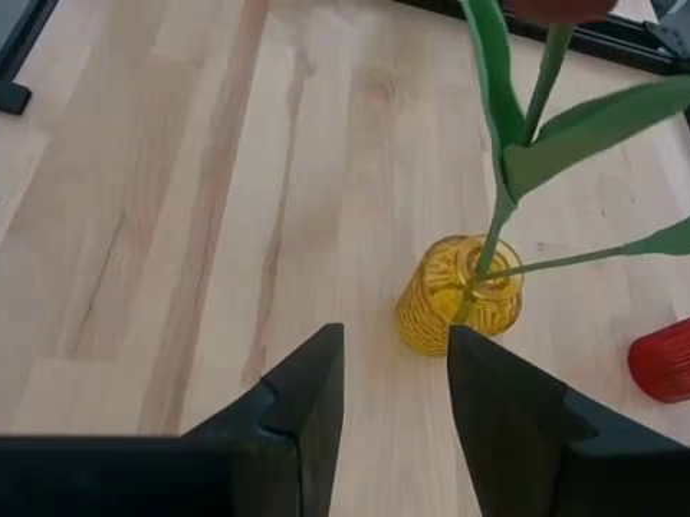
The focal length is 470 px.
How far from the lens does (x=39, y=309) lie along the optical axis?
30.8 centimetres

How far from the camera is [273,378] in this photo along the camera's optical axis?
0.075 meters

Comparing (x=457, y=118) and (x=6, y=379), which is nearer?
(x=6, y=379)

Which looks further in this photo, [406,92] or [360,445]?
[406,92]

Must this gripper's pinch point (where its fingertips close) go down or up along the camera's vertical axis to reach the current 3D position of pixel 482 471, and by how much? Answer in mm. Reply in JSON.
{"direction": "down", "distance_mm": 20}

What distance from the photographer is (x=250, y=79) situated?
442 millimetres

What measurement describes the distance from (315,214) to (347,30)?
9.60 inches

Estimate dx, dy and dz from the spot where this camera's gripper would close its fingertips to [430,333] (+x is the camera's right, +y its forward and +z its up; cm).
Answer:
(4.5, 20.5, -3.2)

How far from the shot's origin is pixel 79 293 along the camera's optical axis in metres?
0.318

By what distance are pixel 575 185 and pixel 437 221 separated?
176mm

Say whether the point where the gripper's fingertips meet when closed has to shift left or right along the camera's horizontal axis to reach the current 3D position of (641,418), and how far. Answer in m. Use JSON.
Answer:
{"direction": "right", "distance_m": 0.230}

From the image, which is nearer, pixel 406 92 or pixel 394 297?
pixel 394 297

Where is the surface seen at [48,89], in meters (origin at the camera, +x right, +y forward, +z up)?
(-0.245, 0.387, 0.139)

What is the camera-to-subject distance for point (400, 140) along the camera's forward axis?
0.451 meters

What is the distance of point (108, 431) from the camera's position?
285 millimetres

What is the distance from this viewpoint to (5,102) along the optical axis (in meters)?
0.364

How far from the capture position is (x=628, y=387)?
15.09 inches

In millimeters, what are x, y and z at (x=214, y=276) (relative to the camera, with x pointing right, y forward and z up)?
(-96, 346, -13)

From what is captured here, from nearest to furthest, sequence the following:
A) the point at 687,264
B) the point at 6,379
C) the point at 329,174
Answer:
the point at 6,379 → the point at 329,174 → the point at 687,264

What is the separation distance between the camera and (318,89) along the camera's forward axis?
457 mm

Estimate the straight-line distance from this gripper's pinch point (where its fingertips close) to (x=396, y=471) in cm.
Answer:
23.9

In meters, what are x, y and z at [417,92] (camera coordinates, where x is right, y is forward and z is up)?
(0.077, 0.488, 0.175)

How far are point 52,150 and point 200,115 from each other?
0.118m

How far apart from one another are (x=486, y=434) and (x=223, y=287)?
0.286 meters

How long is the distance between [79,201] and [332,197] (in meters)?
0.194

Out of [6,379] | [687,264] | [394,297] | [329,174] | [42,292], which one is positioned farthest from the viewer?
[687,264]

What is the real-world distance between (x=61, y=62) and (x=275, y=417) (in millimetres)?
454
